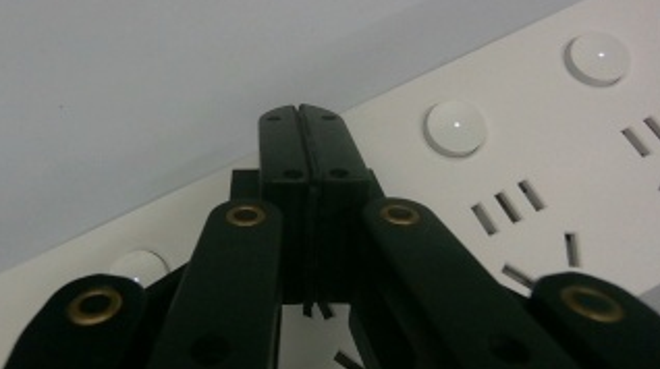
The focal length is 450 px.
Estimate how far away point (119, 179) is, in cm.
14.7
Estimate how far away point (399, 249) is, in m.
0.068
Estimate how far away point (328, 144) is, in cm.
9.3
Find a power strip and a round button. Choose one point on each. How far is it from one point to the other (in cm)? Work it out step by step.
Power strip: pixel (538, 139), depth ≈ 10.9 cm
Round button: pixel (596, 54), depth ≈ 11.4 cm
Difference in the image plane ≈ 2.8 cm
Depth difference = 11.4 − 10.9 = 0.5 cm
Total distance = √(difference in the image plane² + depth difference²) = √(2.8² + 0.5²) = 2.8 cm
